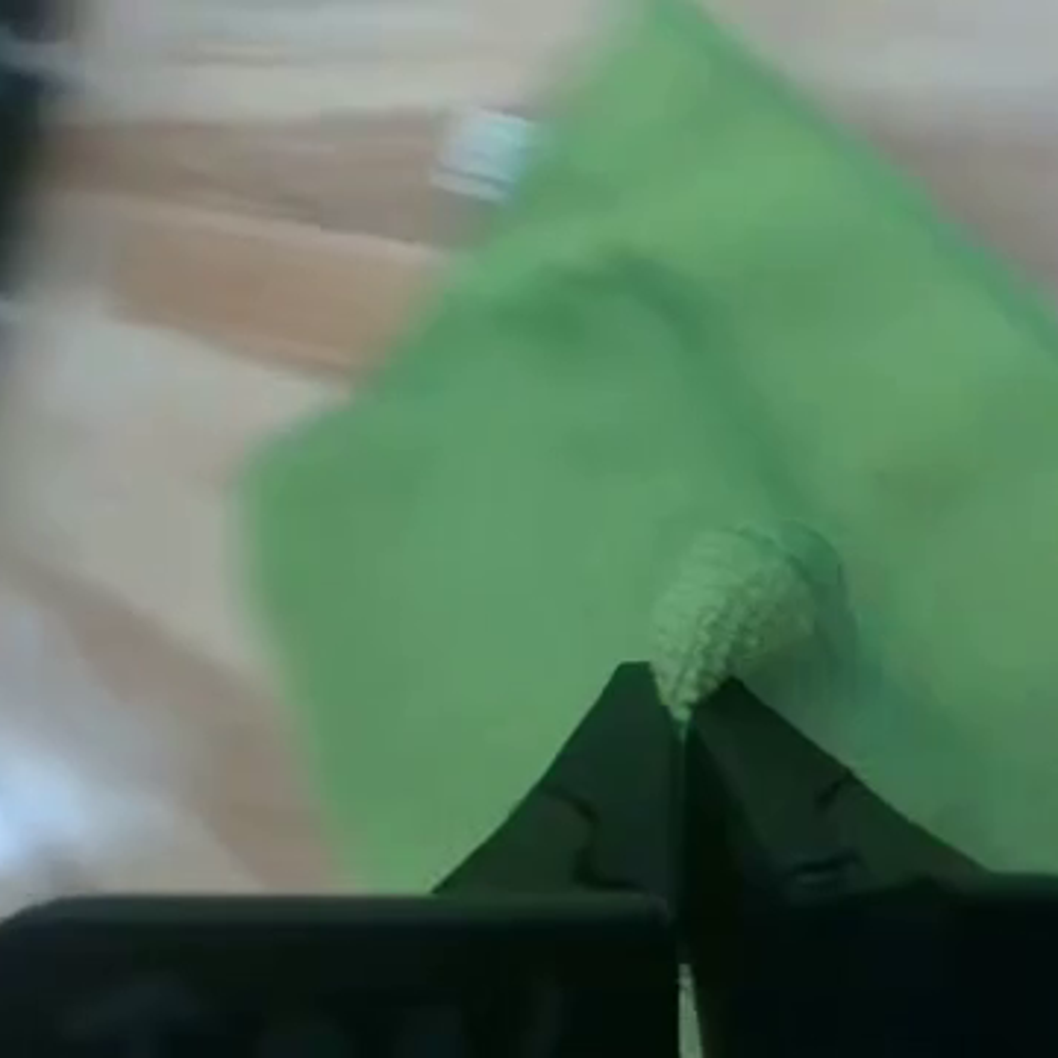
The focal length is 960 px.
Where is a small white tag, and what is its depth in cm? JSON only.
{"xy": [486, 145], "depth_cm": 23.2}
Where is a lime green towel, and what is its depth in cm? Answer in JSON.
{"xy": [721, 348], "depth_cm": 18.6}
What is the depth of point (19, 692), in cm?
34.3
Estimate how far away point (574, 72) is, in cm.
21.8
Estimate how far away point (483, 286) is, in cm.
22.7
